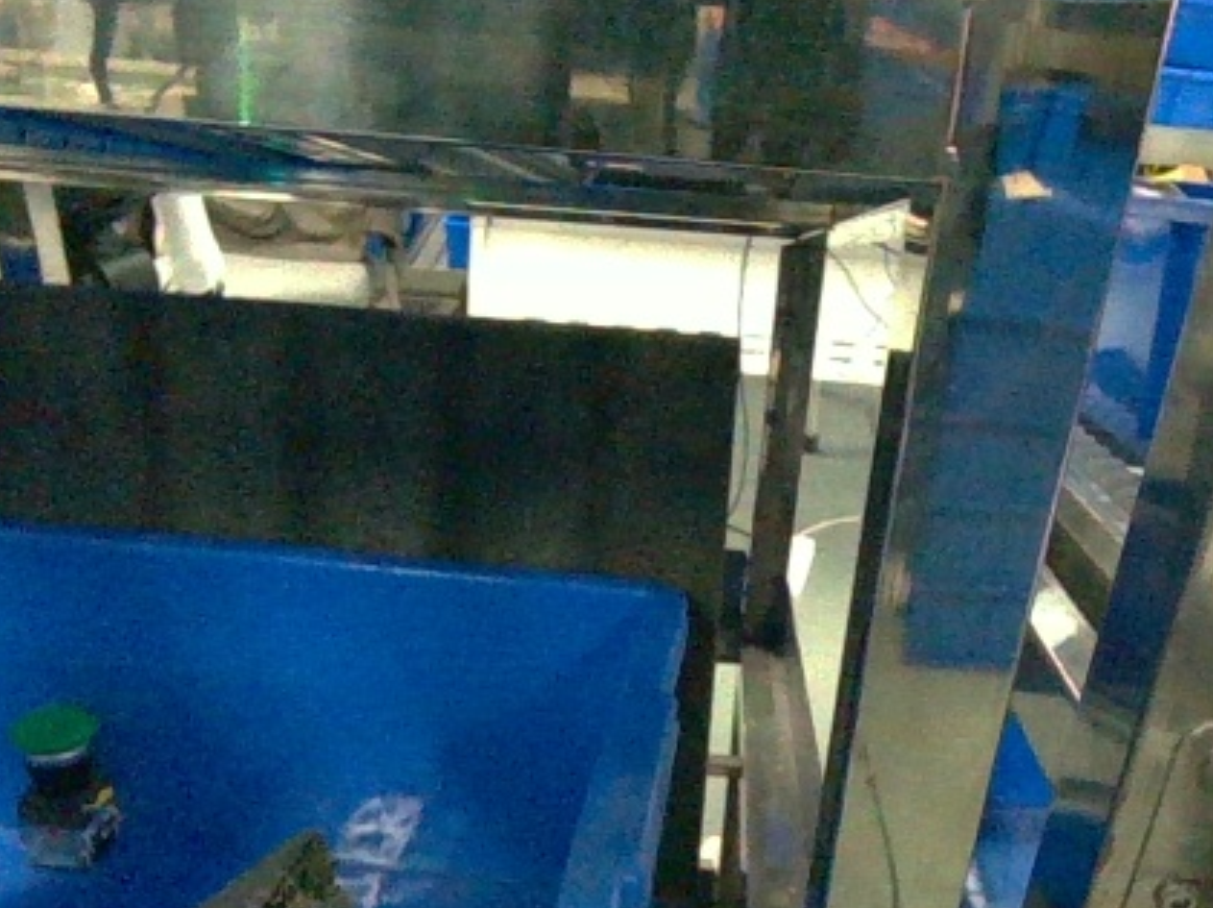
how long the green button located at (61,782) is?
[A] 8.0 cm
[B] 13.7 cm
[A] 8.0 cm

